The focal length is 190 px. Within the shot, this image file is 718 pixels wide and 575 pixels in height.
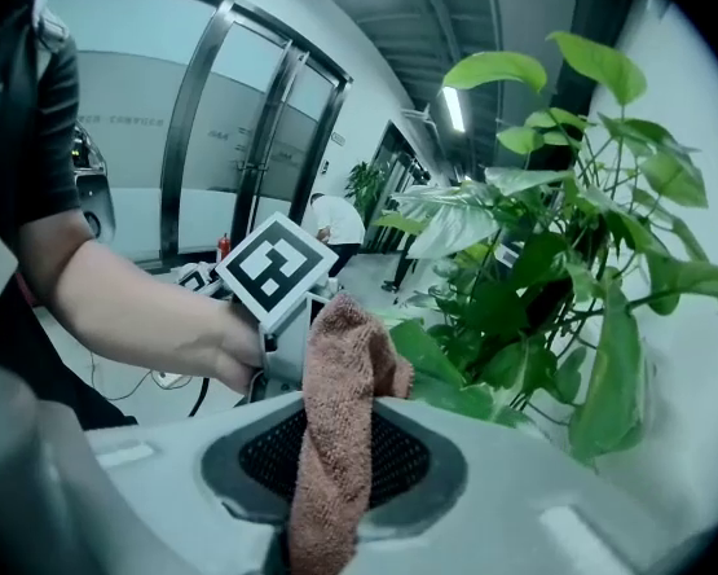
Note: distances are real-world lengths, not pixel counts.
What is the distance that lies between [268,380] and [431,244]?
7.22 inches

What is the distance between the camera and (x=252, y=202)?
1.849m

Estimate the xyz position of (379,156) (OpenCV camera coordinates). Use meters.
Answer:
(0.371, -2.150, 2.878)

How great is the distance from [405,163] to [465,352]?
411.8 cm

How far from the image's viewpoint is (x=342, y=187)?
268.2cm

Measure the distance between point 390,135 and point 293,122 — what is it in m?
1.801

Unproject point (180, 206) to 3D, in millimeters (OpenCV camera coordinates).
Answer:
(-1590, -754, 1281)

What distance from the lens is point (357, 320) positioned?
95 mm

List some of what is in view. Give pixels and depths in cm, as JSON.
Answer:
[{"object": "single brownish-pink terry cloth", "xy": [335, 456], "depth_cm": 7.0}]

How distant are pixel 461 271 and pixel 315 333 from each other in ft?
1.384

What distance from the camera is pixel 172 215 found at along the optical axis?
1256mm

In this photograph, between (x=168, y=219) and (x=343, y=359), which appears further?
(x=168, y=219)

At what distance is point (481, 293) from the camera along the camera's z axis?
322 mm

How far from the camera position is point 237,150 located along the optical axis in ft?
4.683

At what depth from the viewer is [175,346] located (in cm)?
10.5

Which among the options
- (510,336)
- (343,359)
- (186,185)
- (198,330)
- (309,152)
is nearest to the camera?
(343,359)

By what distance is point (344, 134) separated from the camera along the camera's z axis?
86.16 inches
